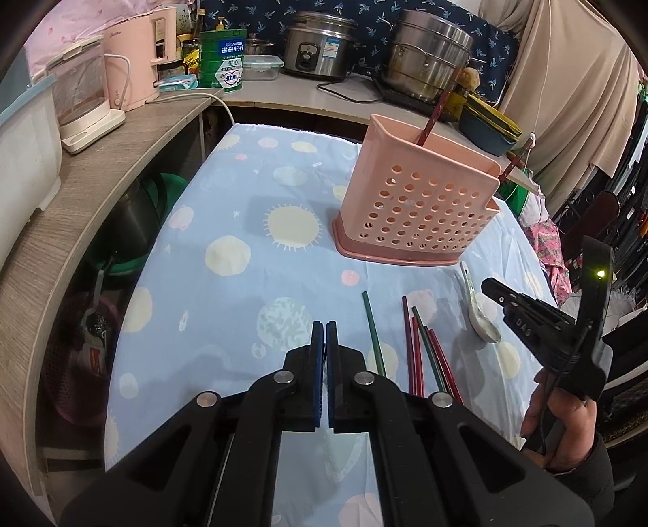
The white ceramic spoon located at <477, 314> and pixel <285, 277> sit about 9.4 inches from each other.
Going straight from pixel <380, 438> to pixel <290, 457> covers 6.4 inches.
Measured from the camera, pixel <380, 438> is 1.9 inches away.
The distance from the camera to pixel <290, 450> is 6.3 inches.
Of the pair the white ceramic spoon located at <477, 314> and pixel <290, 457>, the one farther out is the white ceramic spoon located at <477, 314>.
